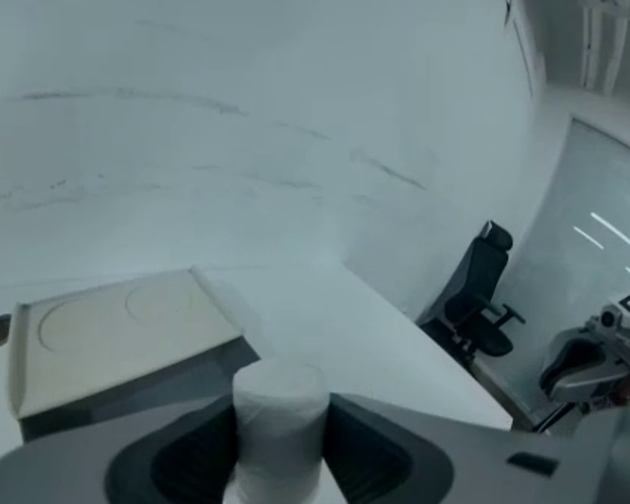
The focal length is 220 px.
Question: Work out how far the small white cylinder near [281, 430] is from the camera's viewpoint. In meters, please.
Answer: 0.068 m

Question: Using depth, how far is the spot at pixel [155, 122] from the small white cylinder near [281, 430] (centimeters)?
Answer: 38.4 cm

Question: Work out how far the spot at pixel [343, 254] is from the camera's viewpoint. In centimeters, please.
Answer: 69.4 cm

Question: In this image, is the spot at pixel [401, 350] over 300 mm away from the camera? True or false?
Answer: true

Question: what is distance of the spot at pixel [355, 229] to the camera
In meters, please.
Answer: 0.664 m

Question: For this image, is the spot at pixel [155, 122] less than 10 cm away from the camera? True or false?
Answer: false

